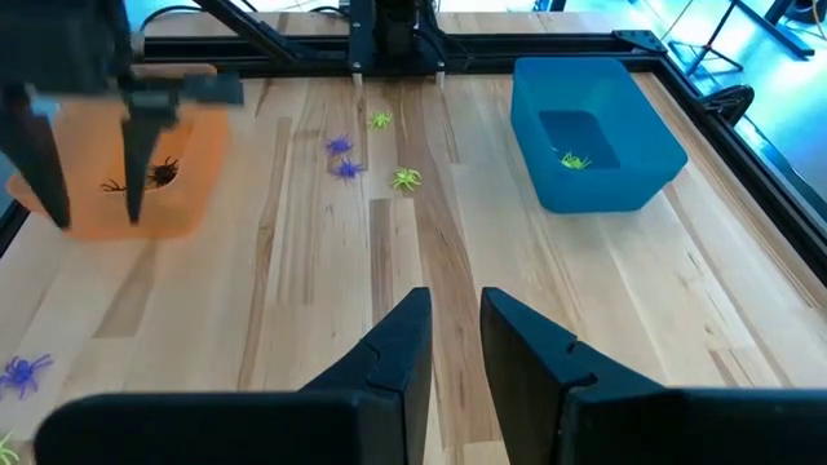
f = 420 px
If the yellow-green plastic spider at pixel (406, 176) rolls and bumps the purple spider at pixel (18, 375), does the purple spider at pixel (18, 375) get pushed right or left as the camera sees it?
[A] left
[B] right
[A]
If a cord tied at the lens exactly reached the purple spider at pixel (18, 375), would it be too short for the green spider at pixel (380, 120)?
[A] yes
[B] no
[A]
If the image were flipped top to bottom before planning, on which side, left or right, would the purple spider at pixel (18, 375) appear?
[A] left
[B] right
[A]
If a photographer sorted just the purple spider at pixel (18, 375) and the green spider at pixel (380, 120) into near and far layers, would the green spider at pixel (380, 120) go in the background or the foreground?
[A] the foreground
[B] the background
[B]
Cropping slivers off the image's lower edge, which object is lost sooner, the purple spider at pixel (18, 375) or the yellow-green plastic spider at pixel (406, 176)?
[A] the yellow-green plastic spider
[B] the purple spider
[B]
